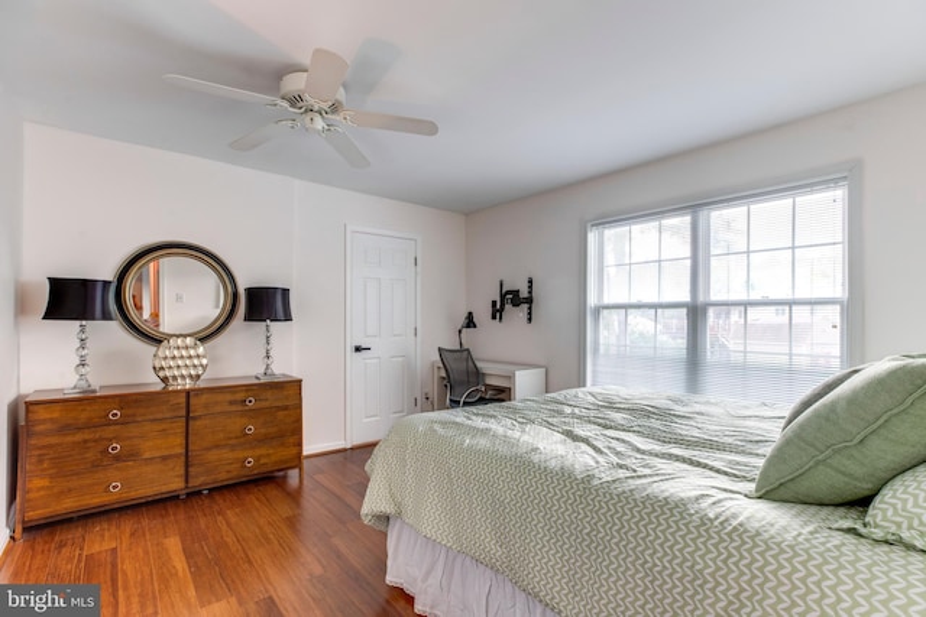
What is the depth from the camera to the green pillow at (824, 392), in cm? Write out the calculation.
Edge pixels: (781, 430), (867, 364)
Actual size parallel to the image plane ≈ 34.2 cm
Apparent size = √((867 - 781)² + (430 - 364)²) = 108 px
Focal length ≈ 440 px
Distance = focal length × actual size / apparent size = 440 × 34.2 / 108 = 139.3 cm
